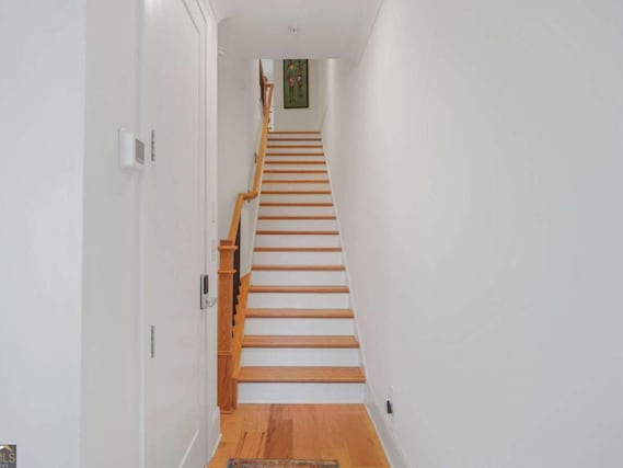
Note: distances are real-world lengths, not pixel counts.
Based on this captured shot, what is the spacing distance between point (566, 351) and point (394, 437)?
5.15 feet

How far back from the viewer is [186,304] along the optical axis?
187 cm

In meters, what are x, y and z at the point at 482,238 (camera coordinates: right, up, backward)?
(0.46, -0.01, -1.19)

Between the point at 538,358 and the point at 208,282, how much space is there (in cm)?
170

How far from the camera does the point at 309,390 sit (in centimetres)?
305

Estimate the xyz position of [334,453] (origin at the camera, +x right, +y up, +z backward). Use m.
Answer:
(0.13, -1.21, -2.40)

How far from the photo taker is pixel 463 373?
131 centimetres

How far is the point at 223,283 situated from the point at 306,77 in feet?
20.6

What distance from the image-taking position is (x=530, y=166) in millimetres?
949

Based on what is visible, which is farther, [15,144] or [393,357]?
[393,357]

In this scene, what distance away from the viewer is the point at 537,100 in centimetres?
92

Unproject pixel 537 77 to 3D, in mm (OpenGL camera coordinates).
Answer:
(470, 327, -921)

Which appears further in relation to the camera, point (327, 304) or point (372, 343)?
point (327, 304)

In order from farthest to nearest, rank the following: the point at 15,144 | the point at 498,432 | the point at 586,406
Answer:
the point at 498,432, the point at 15,144, the point at 586,406

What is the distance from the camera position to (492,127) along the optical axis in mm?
1135

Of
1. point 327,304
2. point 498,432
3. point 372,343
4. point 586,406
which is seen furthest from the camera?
point 327,304

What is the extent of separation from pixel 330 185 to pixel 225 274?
9.00 feet

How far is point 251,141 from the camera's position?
17.0ft

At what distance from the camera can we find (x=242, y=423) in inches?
108

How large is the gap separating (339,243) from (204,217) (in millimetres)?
2449

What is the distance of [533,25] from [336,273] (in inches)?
129

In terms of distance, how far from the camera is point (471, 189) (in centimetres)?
127

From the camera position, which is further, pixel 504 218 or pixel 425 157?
pixel 425 157
